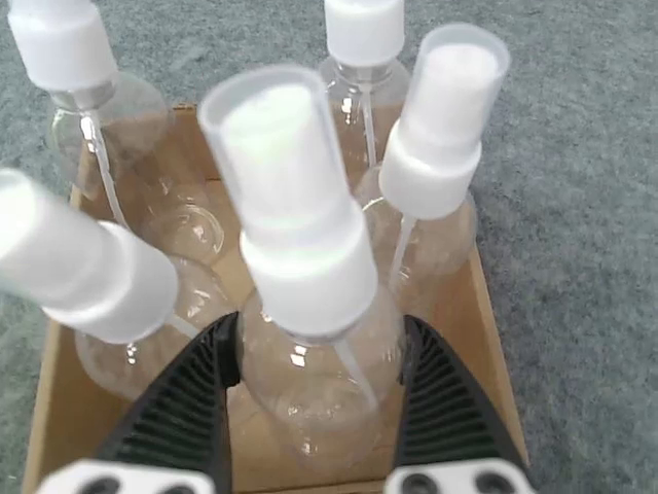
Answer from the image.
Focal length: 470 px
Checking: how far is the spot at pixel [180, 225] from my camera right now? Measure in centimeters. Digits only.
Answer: 23.7
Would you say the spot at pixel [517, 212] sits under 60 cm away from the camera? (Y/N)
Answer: Y
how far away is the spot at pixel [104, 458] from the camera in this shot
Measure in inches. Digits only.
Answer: 3.1
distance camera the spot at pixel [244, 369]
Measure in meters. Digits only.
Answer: 0.116
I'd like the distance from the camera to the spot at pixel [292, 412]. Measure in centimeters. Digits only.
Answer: 11.3
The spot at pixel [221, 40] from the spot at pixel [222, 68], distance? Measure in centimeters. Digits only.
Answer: 2.9
